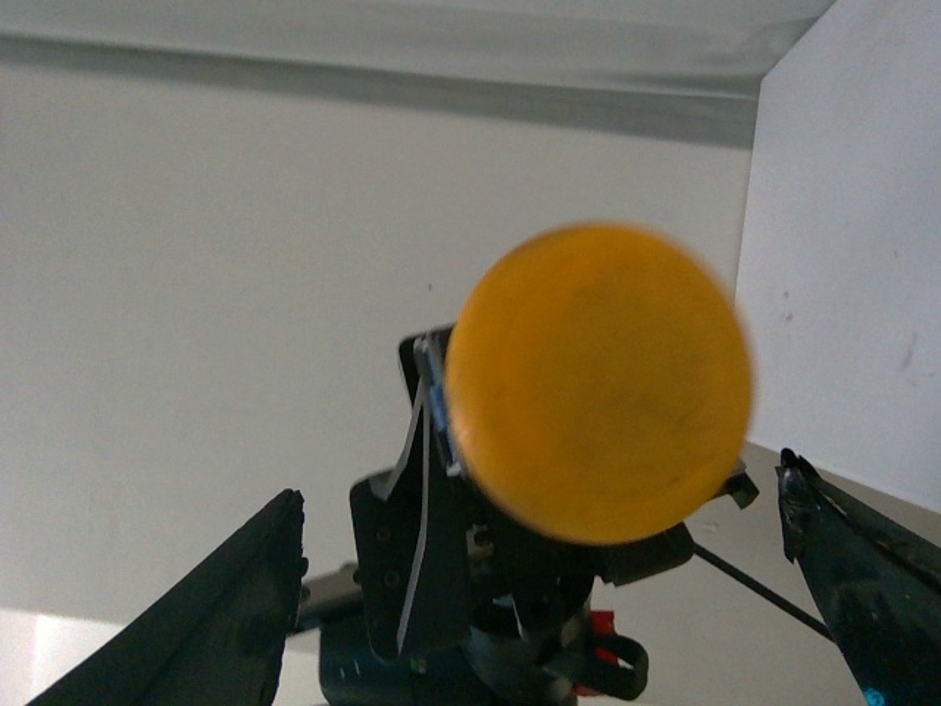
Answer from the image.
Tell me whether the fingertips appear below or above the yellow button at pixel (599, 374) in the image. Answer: below
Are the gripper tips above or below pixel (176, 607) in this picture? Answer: above
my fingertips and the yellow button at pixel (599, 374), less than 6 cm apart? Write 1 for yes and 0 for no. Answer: 1
